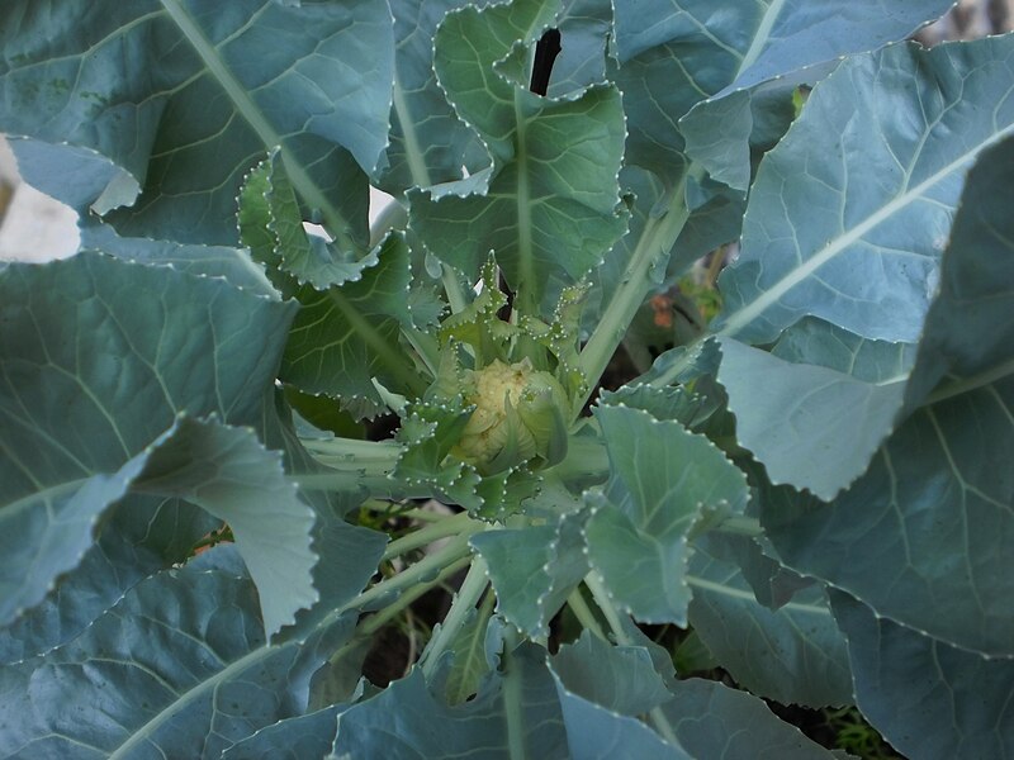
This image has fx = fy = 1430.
| the plant stem seen at (634, 284) distance to camera | 73.0 cm |
| the young cauliflower floret observed depth | 64.0 cm |
| the white midrib seen at (522, 204) distance from lens | 68.1 cm |
| farther from lens, the spot at (582, 4) or the spot at (150, 414) | the spot at (582, 4) |
| the spot at (354, 484) distance from viewpoint | 66.8 cm |
| depth reading for the spot at (489, 80) | 62.2 cm |
| 3D dist the plant stem seen at (634, 284) to the white midrib seen at (522, 204) | 8.4 cm |
| measured distance the spot at (489, 80) to the young cauliflower floret seen at (512, 417) | 14.9 cm |
